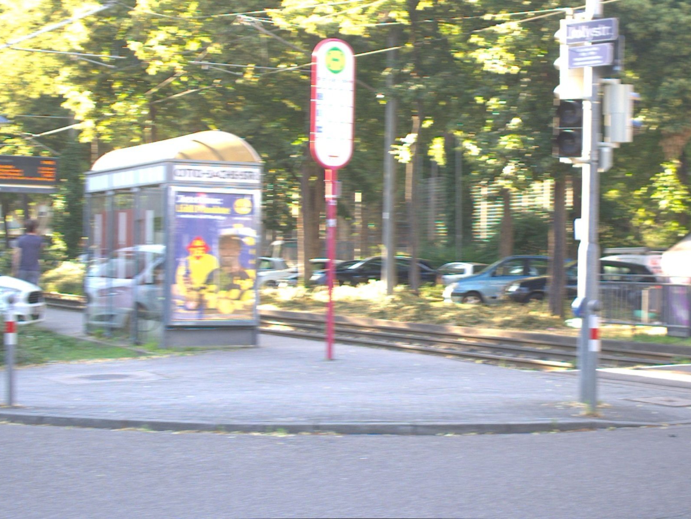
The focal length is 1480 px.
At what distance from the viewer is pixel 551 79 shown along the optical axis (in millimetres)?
30147

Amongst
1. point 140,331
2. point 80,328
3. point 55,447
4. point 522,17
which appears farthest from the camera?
point 522,17

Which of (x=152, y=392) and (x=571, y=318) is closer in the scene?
(x=152, y=392)

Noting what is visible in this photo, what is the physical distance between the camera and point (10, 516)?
8.08 m

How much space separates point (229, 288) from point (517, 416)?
317 inches

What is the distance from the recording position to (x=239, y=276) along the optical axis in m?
20.3

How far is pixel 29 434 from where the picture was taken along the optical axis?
38.5ft

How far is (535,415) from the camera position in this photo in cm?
1289

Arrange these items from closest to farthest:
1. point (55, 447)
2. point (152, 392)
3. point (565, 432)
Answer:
point (55, 447) → point (565, 432) → point (152, 392)

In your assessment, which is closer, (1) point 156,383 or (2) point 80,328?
(1) point 156,383

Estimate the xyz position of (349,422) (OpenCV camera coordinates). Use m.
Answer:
(0.03, 1.32, 12.09)

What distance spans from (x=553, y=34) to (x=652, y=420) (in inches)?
621

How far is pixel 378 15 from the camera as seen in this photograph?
3310 cm

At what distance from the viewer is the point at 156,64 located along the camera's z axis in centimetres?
4400

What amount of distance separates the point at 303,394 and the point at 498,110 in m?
21.2

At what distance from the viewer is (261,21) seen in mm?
36305

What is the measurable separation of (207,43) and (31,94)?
1709 cm

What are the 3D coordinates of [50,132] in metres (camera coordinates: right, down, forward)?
(-12.37, -5.26, 62.12)

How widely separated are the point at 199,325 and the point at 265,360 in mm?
1856

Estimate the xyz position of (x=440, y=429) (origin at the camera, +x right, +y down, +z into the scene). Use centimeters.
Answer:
(76, 136, 1189)

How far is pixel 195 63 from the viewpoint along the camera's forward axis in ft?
127

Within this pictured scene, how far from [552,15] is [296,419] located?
16682 millimetres

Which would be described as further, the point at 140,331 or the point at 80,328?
the point at 80,328
